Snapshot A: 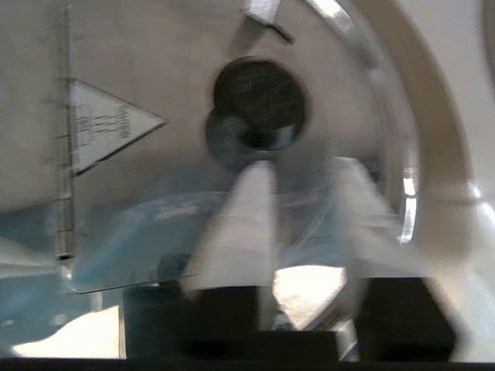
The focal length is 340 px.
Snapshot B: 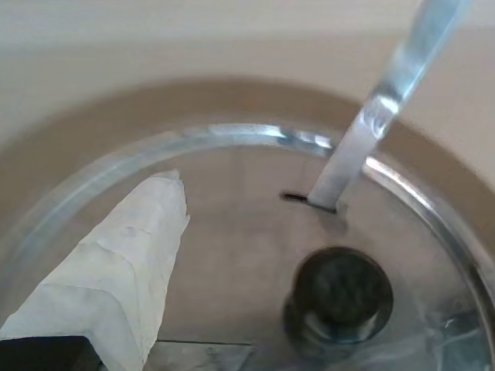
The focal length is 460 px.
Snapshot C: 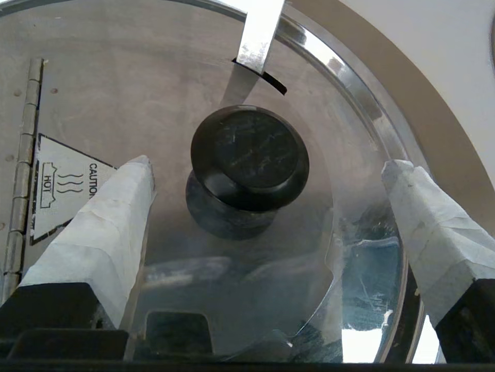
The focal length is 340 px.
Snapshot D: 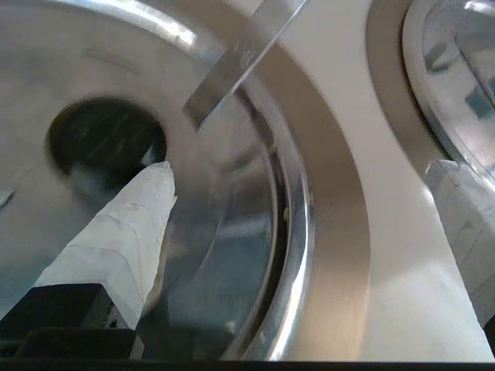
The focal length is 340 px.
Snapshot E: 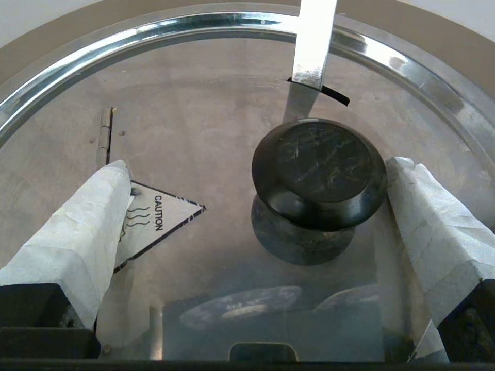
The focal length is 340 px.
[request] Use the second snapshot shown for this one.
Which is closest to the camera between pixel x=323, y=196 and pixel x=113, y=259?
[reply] pixel x=113, y=259
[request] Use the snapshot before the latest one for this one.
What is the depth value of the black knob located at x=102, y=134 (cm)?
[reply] 15.9 centimeters
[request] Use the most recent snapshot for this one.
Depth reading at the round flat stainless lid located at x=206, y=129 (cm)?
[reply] 15.9 centimeters
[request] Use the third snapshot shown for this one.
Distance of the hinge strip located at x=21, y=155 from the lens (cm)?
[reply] 14.6 centimeters
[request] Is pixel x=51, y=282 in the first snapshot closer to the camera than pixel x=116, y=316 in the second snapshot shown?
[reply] no
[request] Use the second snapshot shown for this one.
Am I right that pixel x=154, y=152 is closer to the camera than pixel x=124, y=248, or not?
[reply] no
